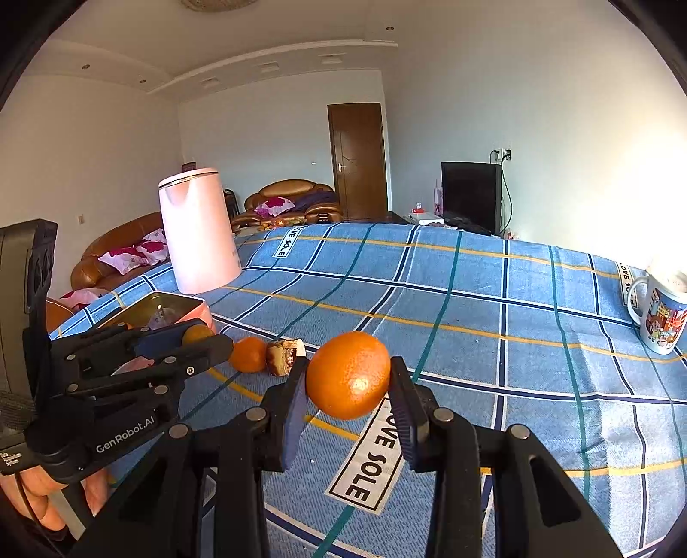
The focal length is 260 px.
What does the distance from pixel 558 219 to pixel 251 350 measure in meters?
1.461

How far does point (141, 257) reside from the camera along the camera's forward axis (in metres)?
1.870

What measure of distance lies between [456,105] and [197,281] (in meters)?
2.322

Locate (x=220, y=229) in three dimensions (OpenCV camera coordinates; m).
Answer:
(-0.223, -0.116, 0.420)

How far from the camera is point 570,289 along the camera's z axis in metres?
0.271

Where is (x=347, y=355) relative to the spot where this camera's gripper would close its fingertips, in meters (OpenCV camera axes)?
(-0.001, -0.012, -0.024)

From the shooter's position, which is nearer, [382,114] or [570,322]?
[570,322]

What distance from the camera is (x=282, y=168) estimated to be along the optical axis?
151.26 inches

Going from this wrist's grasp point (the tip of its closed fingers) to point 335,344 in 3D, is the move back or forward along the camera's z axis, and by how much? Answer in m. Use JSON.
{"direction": "back", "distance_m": 0.018}

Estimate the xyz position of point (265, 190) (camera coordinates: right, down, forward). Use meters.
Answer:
(-1.226, -1.587, 3.628)

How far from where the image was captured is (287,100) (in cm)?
334.0

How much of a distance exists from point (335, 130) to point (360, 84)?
38.21 inches

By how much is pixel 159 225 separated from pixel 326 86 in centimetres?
330.4

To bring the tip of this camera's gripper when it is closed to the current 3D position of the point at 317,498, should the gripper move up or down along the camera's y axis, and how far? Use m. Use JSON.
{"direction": "down", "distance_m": 0.088}

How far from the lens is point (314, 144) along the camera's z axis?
147.80 inches

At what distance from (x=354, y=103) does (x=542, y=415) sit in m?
4.671

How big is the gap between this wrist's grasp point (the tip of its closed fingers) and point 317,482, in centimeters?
8.5

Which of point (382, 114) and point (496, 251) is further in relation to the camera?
point (382, 114)

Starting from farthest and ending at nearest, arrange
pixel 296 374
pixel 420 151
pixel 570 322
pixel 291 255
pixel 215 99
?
pixel 215 99, pixel 420 151, pixel 291 255, pixel 570 322, pixel 296 374

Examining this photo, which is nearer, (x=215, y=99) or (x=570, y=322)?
(x=570, y=322)

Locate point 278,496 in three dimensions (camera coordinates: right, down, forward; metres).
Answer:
(-0.042, 0.126, 0.126)

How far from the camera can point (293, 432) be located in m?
0.077

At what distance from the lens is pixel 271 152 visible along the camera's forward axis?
3702 mm

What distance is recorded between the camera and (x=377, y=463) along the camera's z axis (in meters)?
0.147

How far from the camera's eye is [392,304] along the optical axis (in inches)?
12.91

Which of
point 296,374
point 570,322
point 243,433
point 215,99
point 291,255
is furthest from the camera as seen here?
point 215,99

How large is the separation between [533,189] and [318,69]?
12.843 feet
